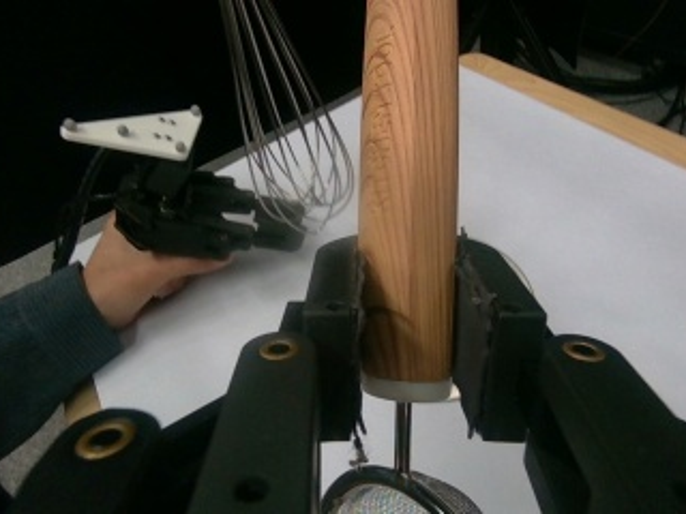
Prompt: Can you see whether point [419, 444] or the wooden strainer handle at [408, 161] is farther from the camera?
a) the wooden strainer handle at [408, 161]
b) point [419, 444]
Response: b

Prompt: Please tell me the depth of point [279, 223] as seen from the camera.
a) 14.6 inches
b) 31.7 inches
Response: a

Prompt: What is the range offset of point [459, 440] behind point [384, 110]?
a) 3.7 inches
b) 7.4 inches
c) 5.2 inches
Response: b

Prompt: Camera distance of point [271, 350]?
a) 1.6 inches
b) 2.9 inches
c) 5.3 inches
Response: b

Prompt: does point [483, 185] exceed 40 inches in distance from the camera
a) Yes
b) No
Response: b

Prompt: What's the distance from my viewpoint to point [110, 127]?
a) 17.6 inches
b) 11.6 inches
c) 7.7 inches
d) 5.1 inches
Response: b

